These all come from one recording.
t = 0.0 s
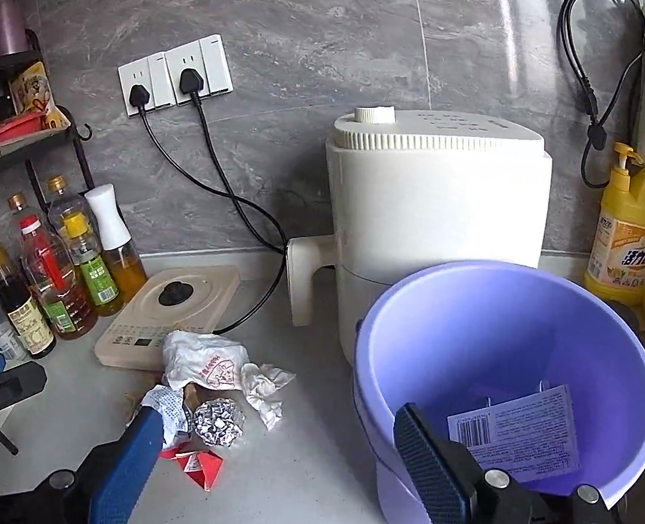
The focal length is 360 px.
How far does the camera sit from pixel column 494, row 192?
About 9.4 inches.
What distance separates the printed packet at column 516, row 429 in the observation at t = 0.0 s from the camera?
About 8.3 inches.
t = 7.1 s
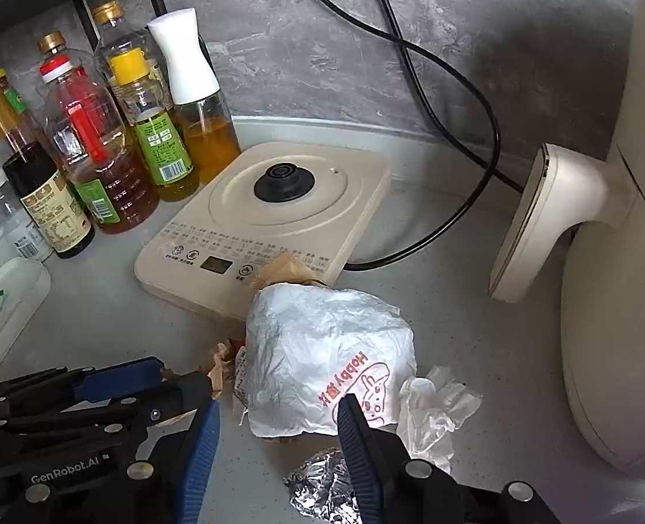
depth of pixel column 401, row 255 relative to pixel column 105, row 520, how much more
About 8.5 inches.
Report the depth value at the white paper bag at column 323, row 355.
About 6.3 inches.
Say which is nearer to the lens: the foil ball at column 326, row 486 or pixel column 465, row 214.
The foil ball at column 326, row 486.
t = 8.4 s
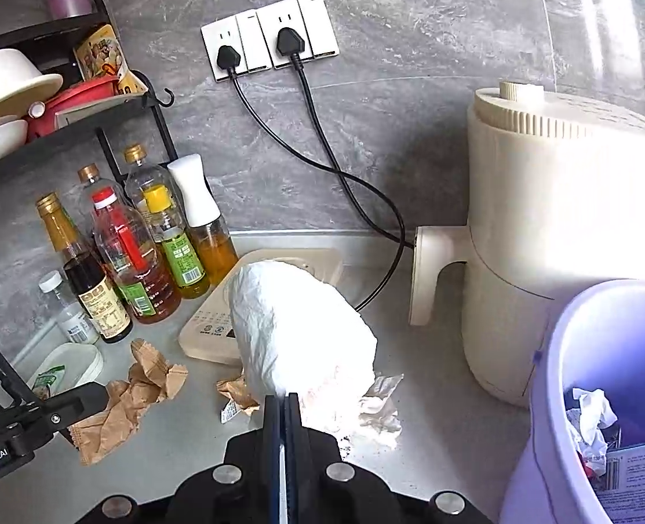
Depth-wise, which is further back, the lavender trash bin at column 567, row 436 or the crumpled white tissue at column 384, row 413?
The crumpled white tissue.
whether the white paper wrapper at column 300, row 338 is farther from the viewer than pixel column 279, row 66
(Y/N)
N.
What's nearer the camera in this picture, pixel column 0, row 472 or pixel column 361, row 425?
Pixel column 0, row 472.
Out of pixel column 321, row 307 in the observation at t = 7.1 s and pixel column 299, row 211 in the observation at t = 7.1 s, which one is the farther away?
Pixel column 299, row 211 in the observation at t = 7.1 s.
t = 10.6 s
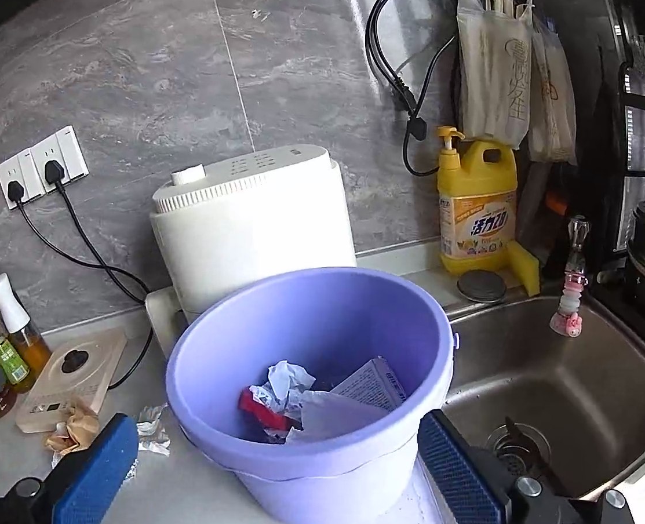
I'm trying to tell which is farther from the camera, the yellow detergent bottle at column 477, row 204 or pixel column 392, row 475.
The yellow detergent bottle at column 477, row 204.
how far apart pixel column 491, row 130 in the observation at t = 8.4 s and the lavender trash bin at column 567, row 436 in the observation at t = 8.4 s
About 7.3 inches.
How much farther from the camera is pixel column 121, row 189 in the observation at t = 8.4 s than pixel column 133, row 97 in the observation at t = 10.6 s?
4.3 inches.
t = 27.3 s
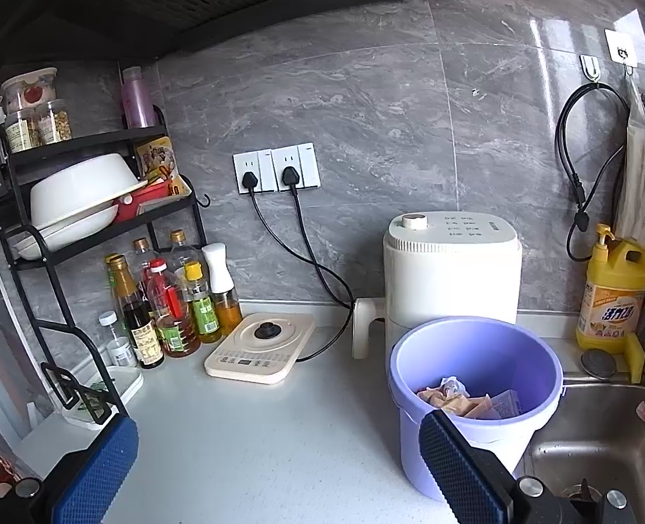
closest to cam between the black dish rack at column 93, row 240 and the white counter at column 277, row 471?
The white counter.
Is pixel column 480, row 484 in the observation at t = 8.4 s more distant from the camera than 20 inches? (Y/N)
N.
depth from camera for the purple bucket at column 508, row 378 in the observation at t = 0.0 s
About 10.7 inches.
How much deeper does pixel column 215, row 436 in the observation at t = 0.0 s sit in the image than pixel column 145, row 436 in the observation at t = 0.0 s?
About 8.6 inches.
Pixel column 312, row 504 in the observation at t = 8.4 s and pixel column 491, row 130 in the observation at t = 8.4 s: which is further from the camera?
Pixel column 491, row 130 in the observation at t = 8.4 s.
